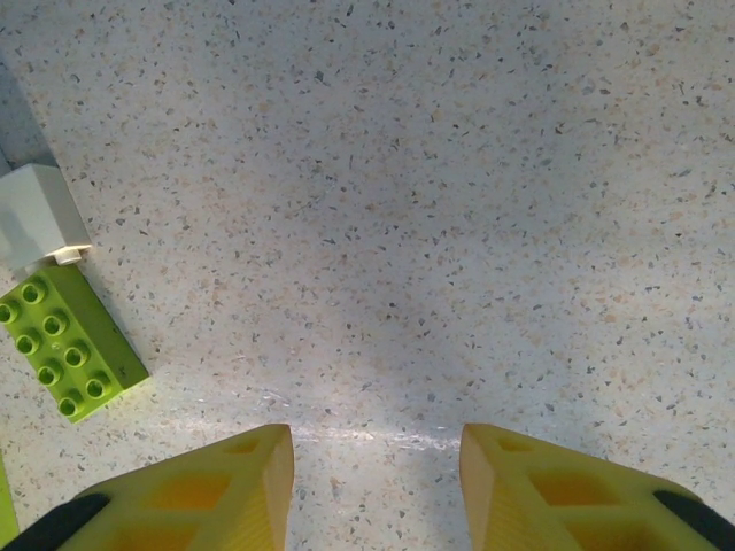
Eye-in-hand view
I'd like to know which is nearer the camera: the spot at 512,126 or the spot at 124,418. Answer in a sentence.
Depth-wise, of the spot at 512,126 and the spot at 124,418, the nearer is the spot at 512,126.

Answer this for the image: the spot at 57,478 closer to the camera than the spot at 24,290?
no

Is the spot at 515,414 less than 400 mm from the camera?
yes

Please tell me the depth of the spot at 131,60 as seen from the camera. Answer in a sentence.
In camera coordinates, the spot at 131,60 has a depth of 193 mm.

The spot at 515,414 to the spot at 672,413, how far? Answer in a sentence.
A string stretched from the spot at 515,414 to the spot at 672,413 would measure 64 mm.

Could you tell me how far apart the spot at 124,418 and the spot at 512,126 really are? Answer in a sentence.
Between the spot at 124,418 and the spot at 512,126, the distance is 220 mm.

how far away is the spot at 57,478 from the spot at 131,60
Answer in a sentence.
The straight-line distance between the spot at 131,60 and the spot at 57,478 is 204 mm.

